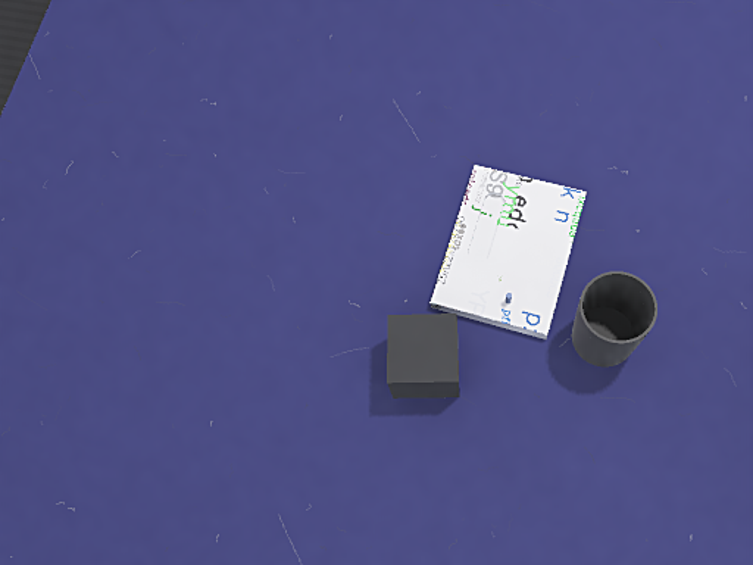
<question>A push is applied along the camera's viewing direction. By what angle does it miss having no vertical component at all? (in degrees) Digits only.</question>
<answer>69</answer>
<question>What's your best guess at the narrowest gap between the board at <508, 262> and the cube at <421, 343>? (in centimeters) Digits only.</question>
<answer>1.3</answer>
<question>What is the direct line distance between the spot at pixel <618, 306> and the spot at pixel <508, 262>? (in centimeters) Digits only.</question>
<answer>8.3</answer>
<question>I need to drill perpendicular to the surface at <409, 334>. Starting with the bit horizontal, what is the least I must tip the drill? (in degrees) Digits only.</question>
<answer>90</answer>
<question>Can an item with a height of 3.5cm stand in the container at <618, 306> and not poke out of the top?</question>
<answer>yes</answer>
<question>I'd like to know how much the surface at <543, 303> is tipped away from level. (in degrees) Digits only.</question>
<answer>0</answer>
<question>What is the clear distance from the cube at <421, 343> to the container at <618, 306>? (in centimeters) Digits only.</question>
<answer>7.9</answer>
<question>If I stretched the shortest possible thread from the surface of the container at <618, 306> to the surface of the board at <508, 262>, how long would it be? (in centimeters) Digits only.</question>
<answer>1.5</answer>
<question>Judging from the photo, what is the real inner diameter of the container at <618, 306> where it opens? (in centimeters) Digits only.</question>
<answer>4.5</answer>
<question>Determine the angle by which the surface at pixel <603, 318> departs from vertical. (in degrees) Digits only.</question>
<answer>90</answer>
